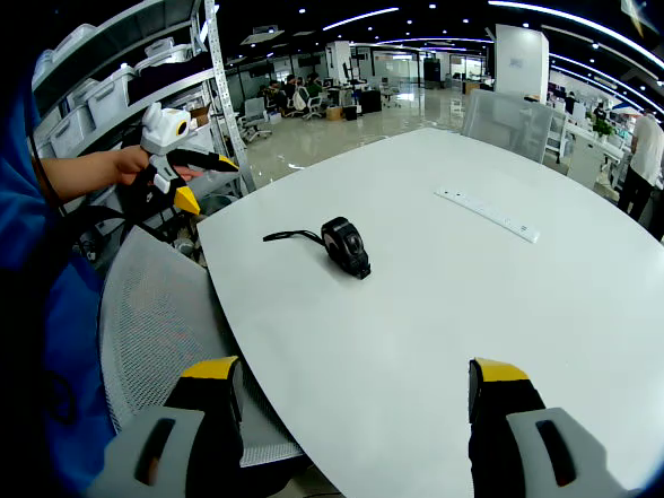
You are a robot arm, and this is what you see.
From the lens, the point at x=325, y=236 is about 426 mm away.
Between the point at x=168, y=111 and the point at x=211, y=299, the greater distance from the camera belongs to the point at x=211, y=299.
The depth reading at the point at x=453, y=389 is 245 mm.
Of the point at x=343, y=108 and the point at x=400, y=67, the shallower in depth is the point at x=343, y=108.
